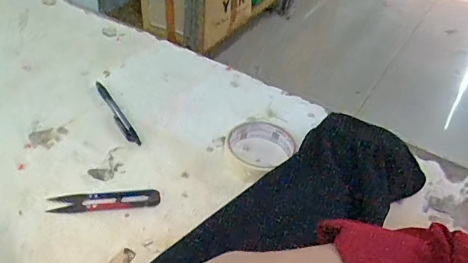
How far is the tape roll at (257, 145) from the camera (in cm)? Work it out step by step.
Edge pixels: (226, 144), (296, 144)
Real size across the view ≈ 8.5 cm
Size in pixels = 296 − 226 = 70 px
Focal length ≈ 430 px
Distance from the camera = focal length × real size ÷ size in pixels = 430 × 8.5 ÷ 70 = 52.2 cm
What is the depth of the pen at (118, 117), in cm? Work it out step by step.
Edge pixels: (97, 81), (136, 144)
Real size across the view ≈ 9.9 cm
Size in pixels = √((136 − 97)² + (144 − 81)²) = 74 px
Distance from the camera = focal length × real size ÷ size in pixels = 430 × 9.9 ÷ 74 = 57.5 cm
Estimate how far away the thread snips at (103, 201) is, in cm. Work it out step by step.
Edge pixels: (49, 209), (160, 200)
Real size across the view ≈ 12.2 cm
Size in pixels = √((160 − 49)² + (209 − 200)²) = 111 px
Distance from the camera = focal length × real size ÷ size in pixels = 430 × 12.2 ÷ 111 = 47.3 cm
